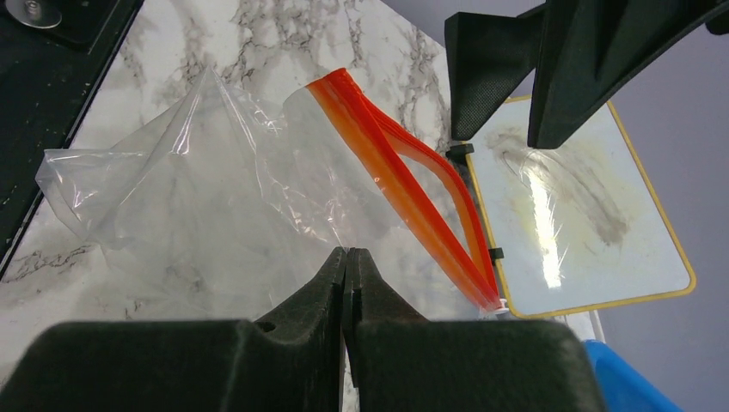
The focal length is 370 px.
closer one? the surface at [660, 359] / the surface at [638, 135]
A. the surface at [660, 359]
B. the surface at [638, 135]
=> A.
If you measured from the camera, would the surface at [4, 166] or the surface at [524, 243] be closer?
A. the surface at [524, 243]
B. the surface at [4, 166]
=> B.
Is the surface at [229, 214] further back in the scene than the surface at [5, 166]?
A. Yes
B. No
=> A.
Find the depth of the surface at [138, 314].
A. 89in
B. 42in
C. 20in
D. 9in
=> D.
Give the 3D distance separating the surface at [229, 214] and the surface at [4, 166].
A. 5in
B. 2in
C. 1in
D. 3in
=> A.
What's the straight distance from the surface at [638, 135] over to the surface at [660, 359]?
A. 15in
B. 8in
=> A.
